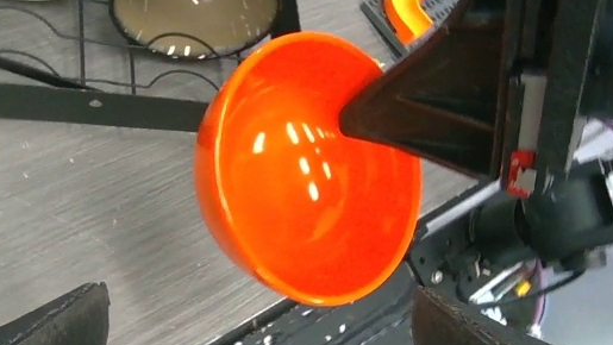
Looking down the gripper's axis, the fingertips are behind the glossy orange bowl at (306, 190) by 0.095 m.
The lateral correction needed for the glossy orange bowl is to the right.
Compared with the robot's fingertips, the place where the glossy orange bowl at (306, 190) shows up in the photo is higher.
